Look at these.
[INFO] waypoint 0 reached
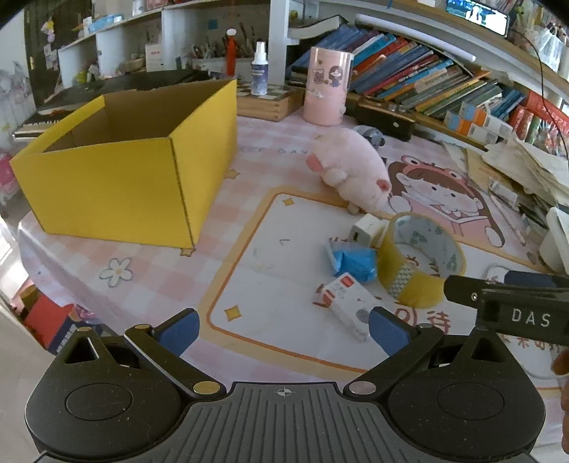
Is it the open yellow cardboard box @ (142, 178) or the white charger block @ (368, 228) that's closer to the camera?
the open yellow cardboard box
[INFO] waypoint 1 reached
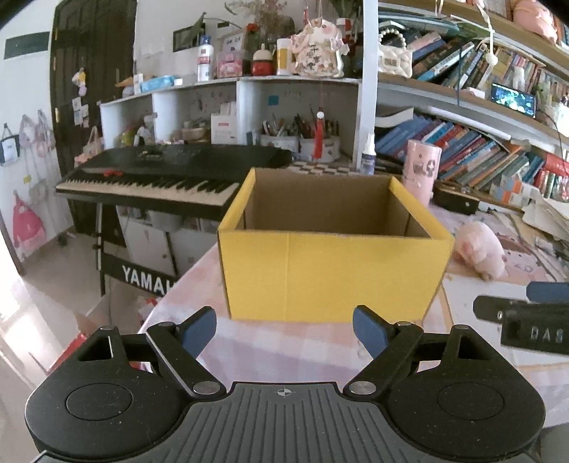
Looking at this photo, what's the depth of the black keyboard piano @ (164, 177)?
27.5 inches
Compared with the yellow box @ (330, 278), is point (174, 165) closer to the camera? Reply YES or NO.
NO
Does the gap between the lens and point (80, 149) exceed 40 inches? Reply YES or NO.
YES
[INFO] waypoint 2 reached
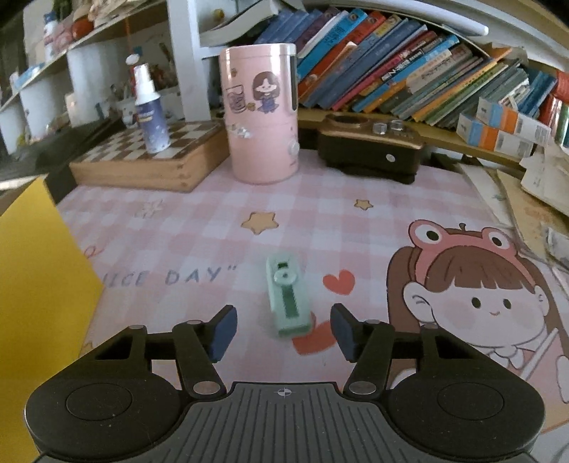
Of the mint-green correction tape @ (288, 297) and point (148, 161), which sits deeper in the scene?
point (148, 161)
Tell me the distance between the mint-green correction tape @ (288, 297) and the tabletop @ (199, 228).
5.0 inches
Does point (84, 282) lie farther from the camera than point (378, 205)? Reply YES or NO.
NO
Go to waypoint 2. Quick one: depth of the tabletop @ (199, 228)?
9.9 inches
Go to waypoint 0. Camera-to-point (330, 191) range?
13.1 inches
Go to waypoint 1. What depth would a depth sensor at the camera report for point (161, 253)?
47.7 inches
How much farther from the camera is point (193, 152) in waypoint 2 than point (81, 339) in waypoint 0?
8.8 inches
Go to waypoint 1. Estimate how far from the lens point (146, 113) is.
43.2 inches
